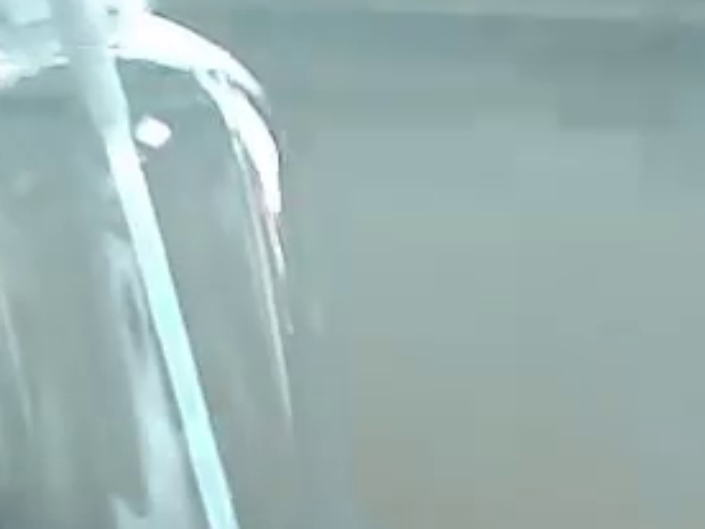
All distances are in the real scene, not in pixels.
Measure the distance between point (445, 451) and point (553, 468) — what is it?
1.67 inches

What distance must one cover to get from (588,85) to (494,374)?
115mm

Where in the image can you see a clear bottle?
[116, 364]

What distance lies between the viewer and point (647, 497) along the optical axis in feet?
1.54

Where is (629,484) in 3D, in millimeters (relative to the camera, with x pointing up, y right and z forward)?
(-88, 109, 469)

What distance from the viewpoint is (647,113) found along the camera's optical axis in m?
0.43

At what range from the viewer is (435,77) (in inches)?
17.14

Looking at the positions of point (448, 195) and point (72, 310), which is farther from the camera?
point (448, 195)

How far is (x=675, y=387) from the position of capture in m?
0.46

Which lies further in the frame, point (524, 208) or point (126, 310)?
point (524, 208)

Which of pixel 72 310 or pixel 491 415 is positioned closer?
pixel 72 310

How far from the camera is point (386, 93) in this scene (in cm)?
43.8

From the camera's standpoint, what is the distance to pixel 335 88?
17.25 inches

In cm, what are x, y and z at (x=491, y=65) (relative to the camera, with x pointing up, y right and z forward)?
(7.2, 5.0, 43.3)

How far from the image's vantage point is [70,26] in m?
0.13

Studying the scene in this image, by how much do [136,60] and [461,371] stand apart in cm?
34.2

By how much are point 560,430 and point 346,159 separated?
13.7cm

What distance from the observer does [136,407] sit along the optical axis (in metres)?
0.13
